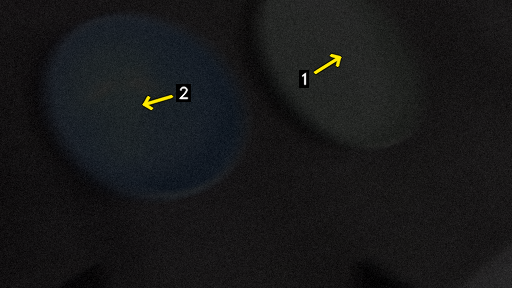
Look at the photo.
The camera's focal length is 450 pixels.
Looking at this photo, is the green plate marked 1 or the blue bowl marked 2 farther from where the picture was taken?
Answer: The green plate.
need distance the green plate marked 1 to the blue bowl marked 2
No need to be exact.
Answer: 9 in.
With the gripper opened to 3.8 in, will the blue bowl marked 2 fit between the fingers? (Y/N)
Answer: N.
